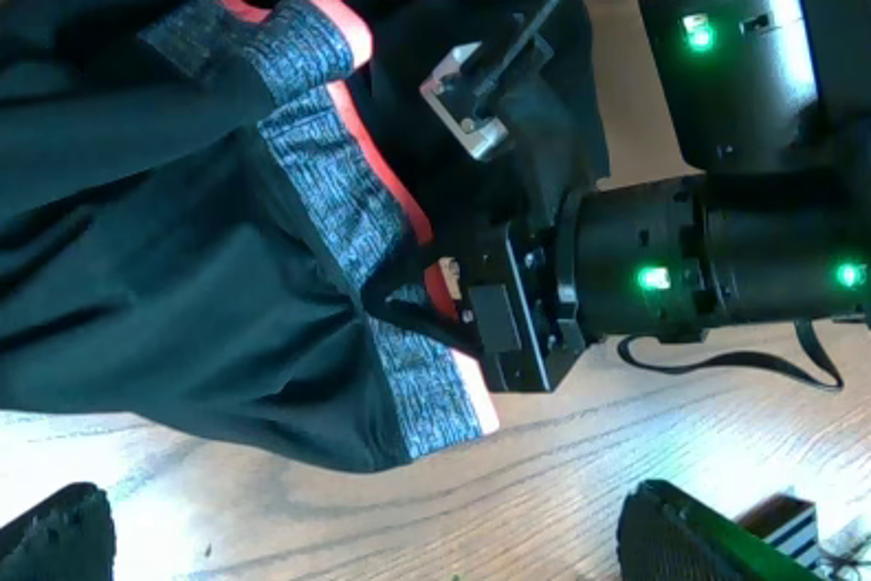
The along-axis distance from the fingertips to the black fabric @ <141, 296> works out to eighteen centimetres.
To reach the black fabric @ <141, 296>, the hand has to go left.
